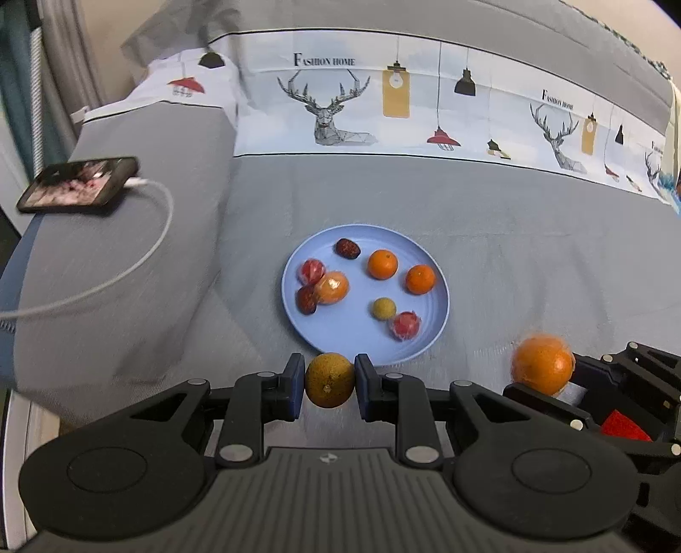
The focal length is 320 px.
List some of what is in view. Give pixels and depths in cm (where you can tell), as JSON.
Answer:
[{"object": "yellow-brown round fruit", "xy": [328, 379], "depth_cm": 12.7}, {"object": "wrapped orange", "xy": [542, 363], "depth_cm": 13.5}, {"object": "light blue plate", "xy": [438, 310], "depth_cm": 36.1}, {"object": "white charging cable", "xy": [170, 210]}, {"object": "phone", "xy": [81, 183], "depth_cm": 23.5}, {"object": "grey pillow", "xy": [153, 305], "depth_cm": 23.1}]

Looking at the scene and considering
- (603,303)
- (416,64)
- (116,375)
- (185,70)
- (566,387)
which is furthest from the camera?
(416,64)

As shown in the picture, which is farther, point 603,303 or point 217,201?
point 603,303

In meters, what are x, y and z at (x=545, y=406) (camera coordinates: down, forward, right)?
(0.060, 0.122, 0.105)

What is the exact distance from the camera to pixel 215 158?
0.372 metres

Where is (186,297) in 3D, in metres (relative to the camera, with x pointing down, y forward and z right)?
(0.011, 0.270, -0.134)

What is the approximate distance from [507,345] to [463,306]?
3.08 inches

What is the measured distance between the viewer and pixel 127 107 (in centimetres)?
34.0

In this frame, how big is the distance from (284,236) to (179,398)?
36.4 centimetres

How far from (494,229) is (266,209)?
1.201 ft

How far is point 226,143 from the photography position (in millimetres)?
418

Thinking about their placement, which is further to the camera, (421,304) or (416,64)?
(416,64)

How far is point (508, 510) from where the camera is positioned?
0.122 feet

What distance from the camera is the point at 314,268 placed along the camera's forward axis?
364 mm

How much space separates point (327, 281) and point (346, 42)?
511 mm

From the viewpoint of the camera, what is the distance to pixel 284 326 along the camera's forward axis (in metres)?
0.351

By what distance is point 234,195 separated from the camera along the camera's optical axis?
1.547 ft

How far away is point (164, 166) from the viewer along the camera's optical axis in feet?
0.996
